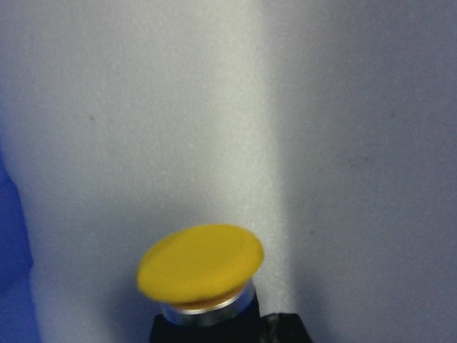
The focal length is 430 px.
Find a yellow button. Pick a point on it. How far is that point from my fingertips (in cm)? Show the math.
Where the fingertips would meet: pixel (226, 340), depth ~ 16.0 cm
Yellow button: pixel (200, 263), depth ~ 13.3 cm
Forward = object depth - fingertip depth = 13.3 - 16.0 = -2.7 cm
Right of the fingertips ~ -1.0 cm
Down from the fingertips ~ -3.3 cm
Straight-line distance = sqrt(forward**2 + right**2 + down**2) = sqrt((-2.7)**2 + (-1.0)**2 + (-3.3)**2) = 4.4 cm
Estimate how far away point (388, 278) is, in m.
0.160
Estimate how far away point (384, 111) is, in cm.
14.8
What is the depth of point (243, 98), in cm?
14.9
